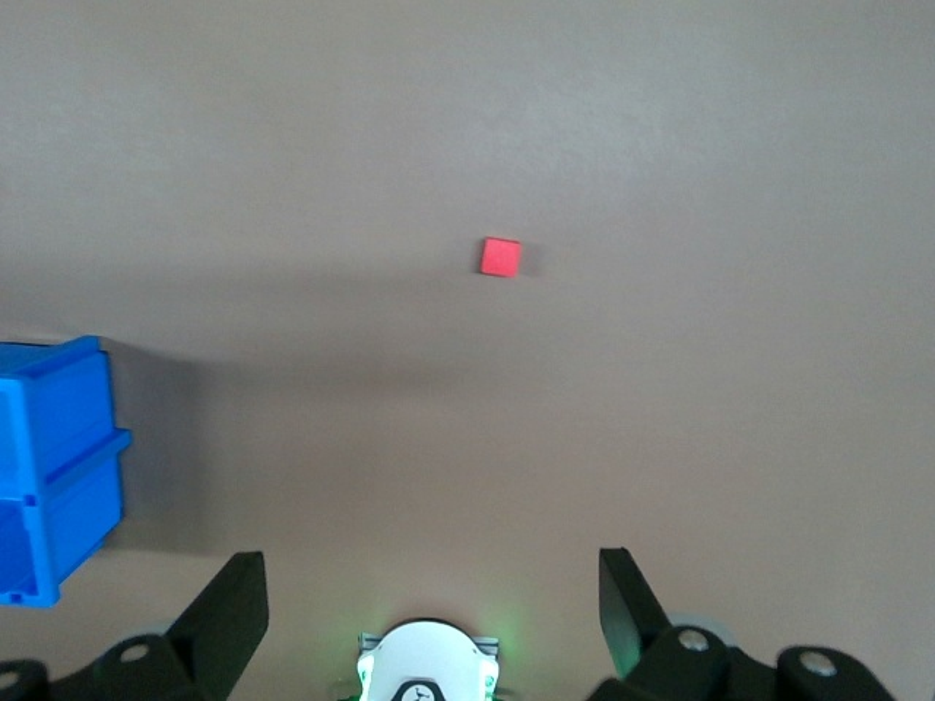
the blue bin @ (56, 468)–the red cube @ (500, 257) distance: 0.507 m
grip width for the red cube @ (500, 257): 0.040 m
